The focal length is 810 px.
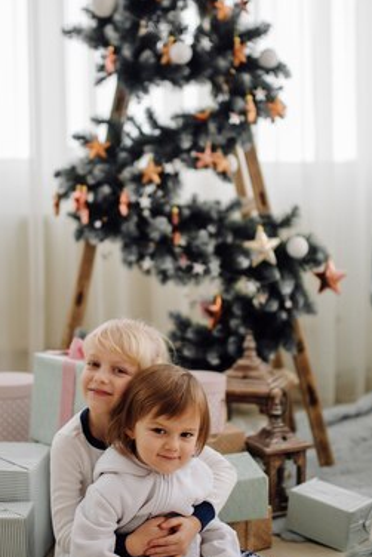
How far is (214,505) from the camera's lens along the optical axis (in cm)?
175

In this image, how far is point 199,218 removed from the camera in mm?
2581

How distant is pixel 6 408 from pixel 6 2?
1.50 meters

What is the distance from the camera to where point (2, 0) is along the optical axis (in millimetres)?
2906

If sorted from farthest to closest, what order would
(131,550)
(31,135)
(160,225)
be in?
1. (31,135)
2. (160,225)
3. (131,550)

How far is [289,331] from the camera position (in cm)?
270

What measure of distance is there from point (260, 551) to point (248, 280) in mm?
928

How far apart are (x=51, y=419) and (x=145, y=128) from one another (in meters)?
1.44

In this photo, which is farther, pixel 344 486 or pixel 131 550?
pixel 344 486

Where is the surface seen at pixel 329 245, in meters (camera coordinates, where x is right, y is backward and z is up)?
(0.62, -3.51, 0.14)

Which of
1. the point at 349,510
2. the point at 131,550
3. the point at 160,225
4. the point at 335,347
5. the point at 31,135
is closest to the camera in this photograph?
the point at 131,550

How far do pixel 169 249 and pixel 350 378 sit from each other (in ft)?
4.85

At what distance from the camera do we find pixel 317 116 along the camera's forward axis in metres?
3.43

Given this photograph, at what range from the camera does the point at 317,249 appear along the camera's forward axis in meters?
2.64

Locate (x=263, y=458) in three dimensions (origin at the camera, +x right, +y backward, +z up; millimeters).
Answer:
(209, -2214, -490)

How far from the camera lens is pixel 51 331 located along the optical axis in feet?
10.3

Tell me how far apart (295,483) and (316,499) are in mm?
342

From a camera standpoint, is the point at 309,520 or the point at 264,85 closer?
the point at 309,520

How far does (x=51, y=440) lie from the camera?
2107mm

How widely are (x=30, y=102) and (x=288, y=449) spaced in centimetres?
157

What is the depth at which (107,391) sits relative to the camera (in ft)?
5.57

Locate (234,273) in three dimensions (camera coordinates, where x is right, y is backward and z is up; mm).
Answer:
(159, -2652, 17)

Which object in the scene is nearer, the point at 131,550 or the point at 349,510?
the point at 131,550
